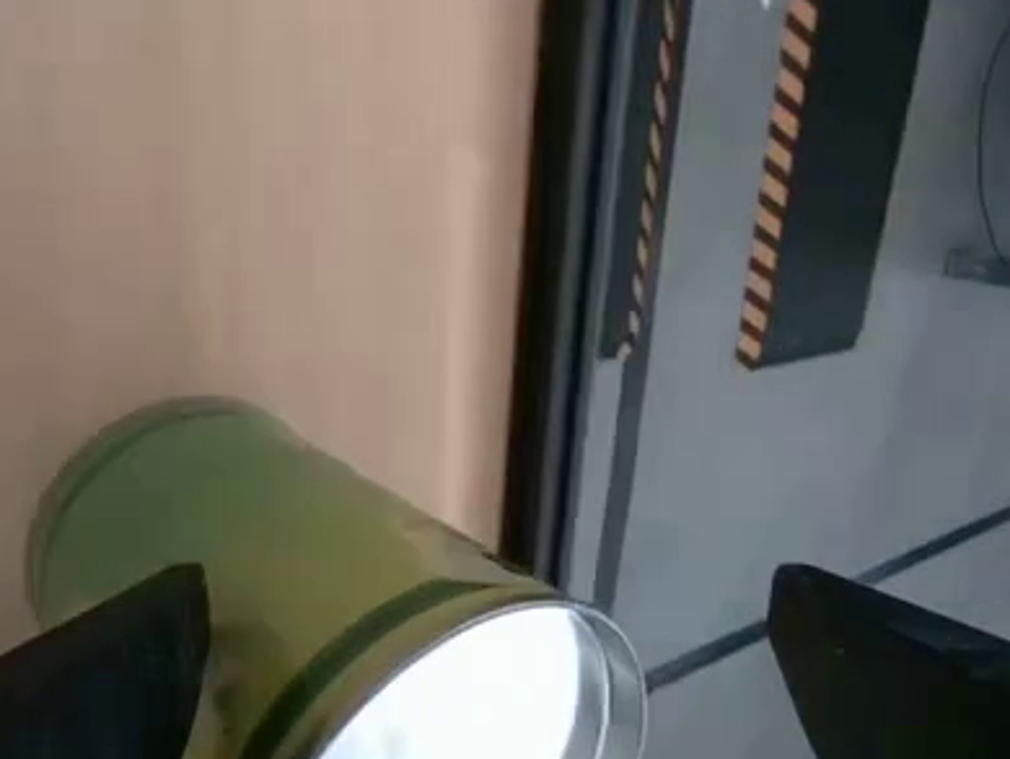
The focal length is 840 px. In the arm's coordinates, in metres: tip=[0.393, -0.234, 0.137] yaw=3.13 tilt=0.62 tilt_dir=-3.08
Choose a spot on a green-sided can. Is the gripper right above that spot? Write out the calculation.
Green-sided can: pixel (340, 667)
Where the gripper would land: (464, 571)
Error right in the picture ≈ -0.022 m
Error up in the picture ≈ -0.006 m
Picture right, in the arm's axes = (cos(yaw), sin(yaw)) = (cos(3.13), sin(3.13)) = (-1.000, 0.012)
Picture up, in the arm's axes = (-sin(yaw), cos(yaw)) = (-0.012, -1.000)
Move = error right * picture right + error up * picture up = -0.022 * (-1.000, 0.012) + (-0.006) * (-0.012, -1.000) = (0.022, 0.006) m
New position = tip + move = (0.393, -0.234) + (0.022, 0.006) = (0.415, -0.228) m
Length of the move = sqrt(0.022^2 + 0.006^2) = 0.023 m
Lined up (within 0.02 m)? 0.023 >= 0.02, so no
